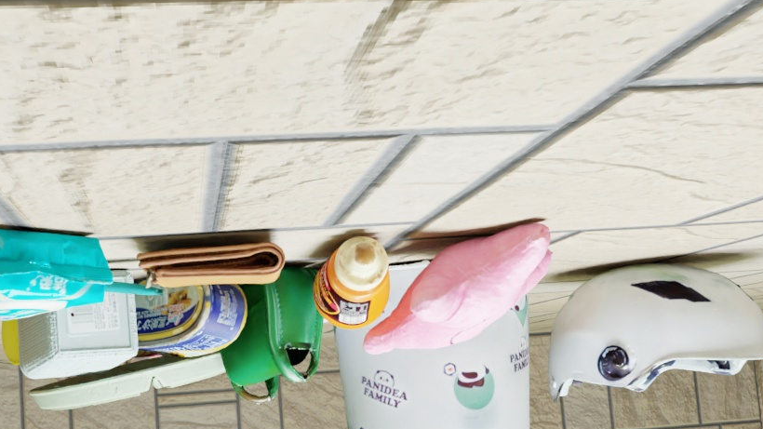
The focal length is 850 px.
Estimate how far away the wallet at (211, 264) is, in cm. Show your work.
Edges: (140, 267), (285, 256)
Real size ≈ 11.3 cm
Apparent size = √((285 − 140)² + (267 − 256)²) = 145 px
Distance = focal length × real size ÷ apparent size = 850 × 11.3 ÷ 145 = 66.2 cm
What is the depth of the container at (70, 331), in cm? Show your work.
Edges: (18, 348), (137, 326)
Real size ≈ 11.1 cm
Apparent size = √((137 − 18)² + (348 − 326)²) = 121 px
Distance = focal length × real size ÷ apparent size = 850 × 11.1 ÷ 121 = 78.0 cm
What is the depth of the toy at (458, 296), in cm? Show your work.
Edges: (377, 353), (542, 223)
Real size ≈ 17.8 cm
Apparent size = √((542 − 377)² + (353 − 223)²) = 210 px
Distance = focal length × real size ÷ apparent size = 850 × 17.8 ÷ 210 = 72.0 cm
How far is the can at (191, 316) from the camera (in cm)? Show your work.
Edges: (136, 324), (246, 319)
Real size ≈ 10.5 cm
Apparent size = √((246 − 136)² + (324 − 319)²) = 110 px
Distance = focal length × real size ÷ apparent size = 850 × 10.5 ÷ 110 = 81.1 cm
